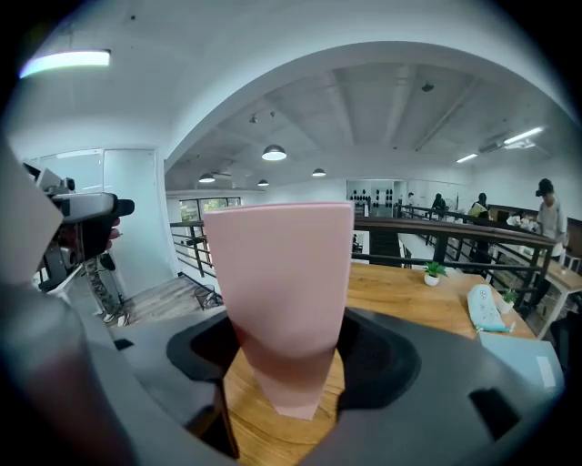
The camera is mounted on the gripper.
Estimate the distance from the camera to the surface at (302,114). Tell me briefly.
2.85 meters, roughly.
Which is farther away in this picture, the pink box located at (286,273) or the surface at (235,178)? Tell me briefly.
The surface at (235,178) is further away.
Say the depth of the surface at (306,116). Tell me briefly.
Estimated at 2.99 meters.
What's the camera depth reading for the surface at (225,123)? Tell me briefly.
Close to 2.68 meters.
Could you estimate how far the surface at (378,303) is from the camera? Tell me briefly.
The depth is 0.38 meters.
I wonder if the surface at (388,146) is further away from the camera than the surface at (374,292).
yes
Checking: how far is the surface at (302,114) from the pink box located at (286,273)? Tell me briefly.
Best guess: 4.32 meters.
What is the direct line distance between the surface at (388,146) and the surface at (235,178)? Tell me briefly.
Best guess: 6.15 meters.
